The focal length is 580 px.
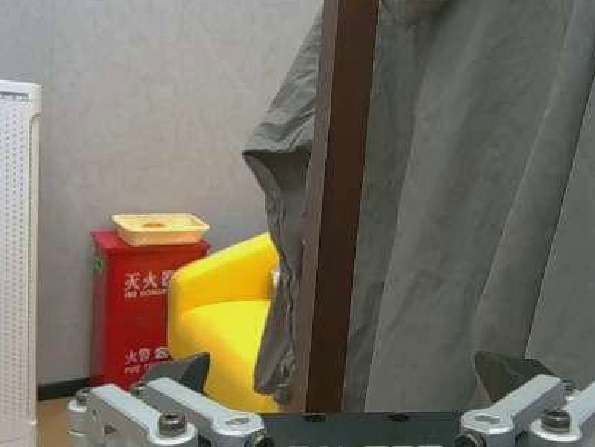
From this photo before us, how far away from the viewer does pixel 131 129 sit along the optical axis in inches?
74.98

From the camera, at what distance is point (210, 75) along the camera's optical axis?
200.8cm

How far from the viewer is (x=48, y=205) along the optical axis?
1.773m

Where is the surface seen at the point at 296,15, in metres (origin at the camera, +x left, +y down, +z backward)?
(0.001, -0.764, -2.130)

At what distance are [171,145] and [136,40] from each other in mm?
352

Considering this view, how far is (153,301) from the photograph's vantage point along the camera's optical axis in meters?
1.791

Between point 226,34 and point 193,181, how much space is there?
20.59 inches

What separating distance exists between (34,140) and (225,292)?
2.271ft

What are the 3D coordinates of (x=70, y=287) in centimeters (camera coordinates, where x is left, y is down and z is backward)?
(72.7, 20.4, -186.7)

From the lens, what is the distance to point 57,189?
180.4 centimetres

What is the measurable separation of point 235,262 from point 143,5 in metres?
0.866

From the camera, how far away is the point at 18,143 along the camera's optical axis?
54.33 inches

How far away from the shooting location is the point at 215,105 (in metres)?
2.036

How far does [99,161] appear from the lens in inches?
73.53

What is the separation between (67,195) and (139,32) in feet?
1.845

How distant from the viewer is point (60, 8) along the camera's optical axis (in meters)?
1.728

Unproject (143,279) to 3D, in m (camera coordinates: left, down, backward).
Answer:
(0.467, 0.171, -1.766)

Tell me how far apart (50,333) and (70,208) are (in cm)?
40.6
